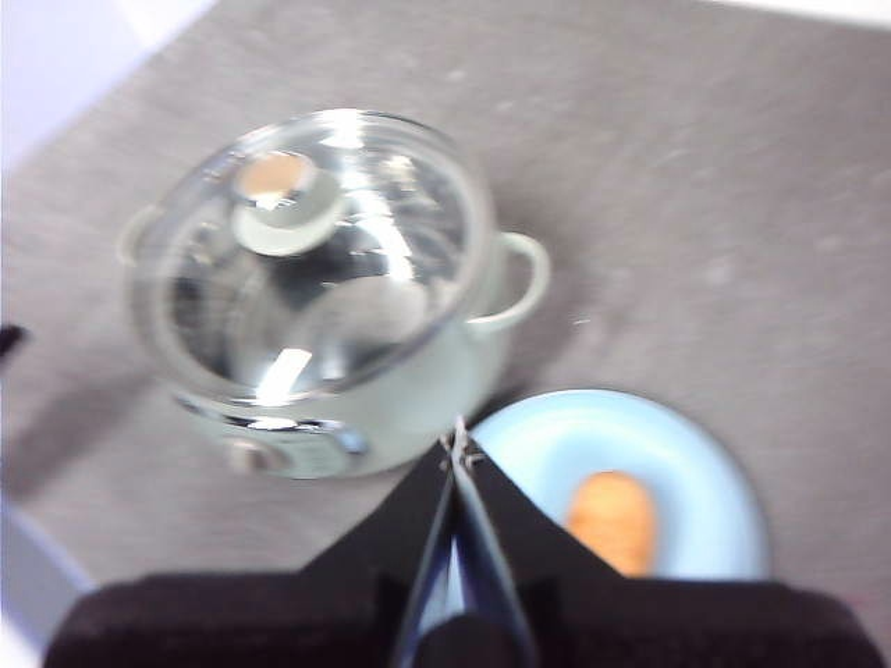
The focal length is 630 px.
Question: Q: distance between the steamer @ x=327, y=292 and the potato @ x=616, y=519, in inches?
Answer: Approximately 11.8 in

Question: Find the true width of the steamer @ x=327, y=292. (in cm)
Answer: Approximately 23.1 cm

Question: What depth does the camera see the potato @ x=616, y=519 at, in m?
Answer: Approximately 0.356 m

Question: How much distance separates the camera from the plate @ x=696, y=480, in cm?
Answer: Approximately 40.7 cm

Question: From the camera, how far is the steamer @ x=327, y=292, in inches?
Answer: Approximately 21.0 in

